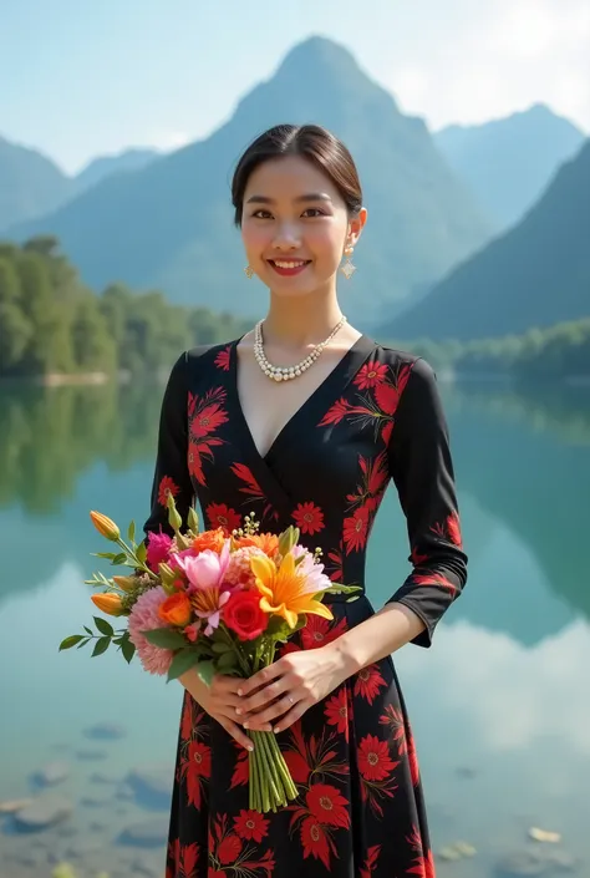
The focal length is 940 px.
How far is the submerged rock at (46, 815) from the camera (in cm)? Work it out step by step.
Edges: (15, 824), (69, 801)
Real size ~ 23.7 cm
Size in pixels = sqrt((69 - 15)**2 + (824 - 801)**2) = 59 px
Depth = focal length * real size / size in pixels = 940 * 23.7 / 59 = 377.6 cm
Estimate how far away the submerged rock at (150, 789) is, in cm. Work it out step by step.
Edges: (124, 782), (170, 782)
Real size ~ 20.3 cm
Size in pixels = 170 - 124 = 46 px
Depth = focal length * real size / size in pixels = 940 * 20.3 / 46 = 414.8 cm
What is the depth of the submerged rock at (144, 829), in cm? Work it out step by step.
Edges: (116, 836), (167, 836)
Real size ~ 19.8 cm
Size in pixels = 167 - 116 = 51 px
Depth = focal length * real size / size in pixels = 940 * 19.8 / 51 = 364.9 cm
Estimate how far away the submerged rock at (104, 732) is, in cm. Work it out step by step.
Edges: (84, 730), (125, 732)
Real size ~ 21.2 cm
Size in pixels = sqrt((125 - 84)**2 + (732 - 730)**2) = 41 px
Depth = focal length * real size / size in pixels = 940 * 21.2 / 41 = 486.0 cm
